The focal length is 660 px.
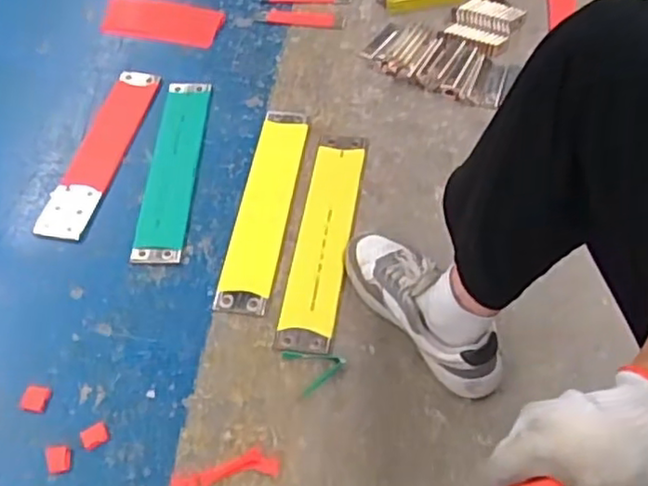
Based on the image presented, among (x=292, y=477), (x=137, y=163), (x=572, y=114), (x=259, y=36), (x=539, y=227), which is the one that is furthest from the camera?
(x=259, y=36)

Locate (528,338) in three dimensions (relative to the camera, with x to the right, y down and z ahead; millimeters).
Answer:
(284, 133, 912)

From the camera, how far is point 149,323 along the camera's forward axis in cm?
95.0

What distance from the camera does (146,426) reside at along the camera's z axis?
0.862 m

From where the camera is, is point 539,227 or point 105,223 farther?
point 105,223

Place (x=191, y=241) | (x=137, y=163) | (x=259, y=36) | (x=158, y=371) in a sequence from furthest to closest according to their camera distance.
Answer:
(x=259, y=36), (x=137, y=163), (x=191, y=241), (x=158, y=371)

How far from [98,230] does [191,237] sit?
0.154 meters

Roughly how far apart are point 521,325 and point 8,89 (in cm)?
96.2

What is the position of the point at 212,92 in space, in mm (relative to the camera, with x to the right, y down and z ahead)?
(-203, -274, 1198)

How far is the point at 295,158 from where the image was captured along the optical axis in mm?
1093

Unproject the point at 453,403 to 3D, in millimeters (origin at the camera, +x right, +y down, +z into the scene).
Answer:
(170, 212, 865)

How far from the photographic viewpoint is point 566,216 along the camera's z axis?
2.094ft

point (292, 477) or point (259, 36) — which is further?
point (259, 36)

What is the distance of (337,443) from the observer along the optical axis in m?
0.832

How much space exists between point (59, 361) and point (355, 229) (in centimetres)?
46.8

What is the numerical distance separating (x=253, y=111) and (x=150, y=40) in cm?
28.9

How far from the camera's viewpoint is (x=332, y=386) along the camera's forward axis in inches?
34.39

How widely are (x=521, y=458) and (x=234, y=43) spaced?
3.435ft

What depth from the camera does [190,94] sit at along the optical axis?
1.194 m

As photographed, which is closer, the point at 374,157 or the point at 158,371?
the point at 158,371

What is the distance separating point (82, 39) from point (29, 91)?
6.51 inches

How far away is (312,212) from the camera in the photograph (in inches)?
40.57

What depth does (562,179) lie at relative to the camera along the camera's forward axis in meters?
0.619
